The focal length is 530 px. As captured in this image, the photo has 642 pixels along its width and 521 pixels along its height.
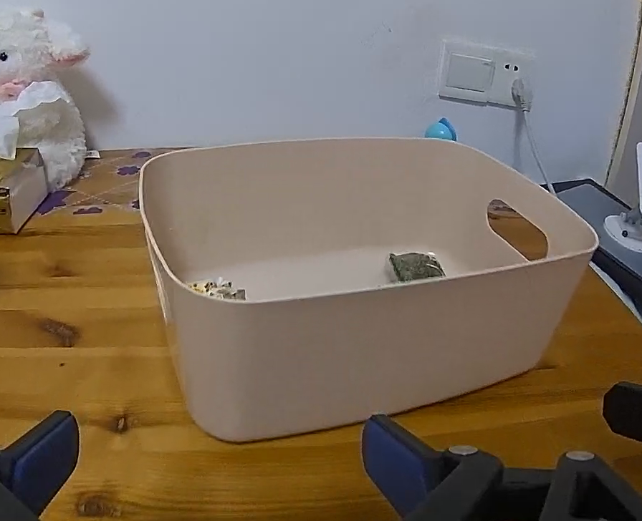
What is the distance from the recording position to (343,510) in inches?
10.69

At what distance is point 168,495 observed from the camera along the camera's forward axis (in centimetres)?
26.4

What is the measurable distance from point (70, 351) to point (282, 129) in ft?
1.558

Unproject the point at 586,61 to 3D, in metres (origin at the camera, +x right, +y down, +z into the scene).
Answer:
(0.456, -0.330, 0.773)

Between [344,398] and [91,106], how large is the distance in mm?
557

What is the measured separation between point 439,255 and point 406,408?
8.05 inches

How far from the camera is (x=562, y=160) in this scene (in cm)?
86.4

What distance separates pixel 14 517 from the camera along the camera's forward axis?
0.063 metres

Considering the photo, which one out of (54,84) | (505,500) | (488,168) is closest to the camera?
(505,500)

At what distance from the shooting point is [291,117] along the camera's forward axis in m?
0.726

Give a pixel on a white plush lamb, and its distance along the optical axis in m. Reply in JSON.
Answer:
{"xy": [29, 106], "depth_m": 0.502}

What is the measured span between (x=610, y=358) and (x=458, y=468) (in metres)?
0.396

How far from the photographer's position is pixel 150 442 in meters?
0.294

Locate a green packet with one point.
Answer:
(415, 267)

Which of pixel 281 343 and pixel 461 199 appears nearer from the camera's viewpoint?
pixel 281 343

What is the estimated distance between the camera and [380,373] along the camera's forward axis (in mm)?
290

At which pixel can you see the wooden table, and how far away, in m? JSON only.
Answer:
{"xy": [50, 328], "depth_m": 0.367}

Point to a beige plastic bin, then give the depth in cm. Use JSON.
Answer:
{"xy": [365, 342], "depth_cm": 26.8}

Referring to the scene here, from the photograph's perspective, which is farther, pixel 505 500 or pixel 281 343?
pixel 281 343

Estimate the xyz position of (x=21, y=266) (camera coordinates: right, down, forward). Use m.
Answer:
(-0.270, 0.003, 0.431)

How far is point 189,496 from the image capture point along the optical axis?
267mm
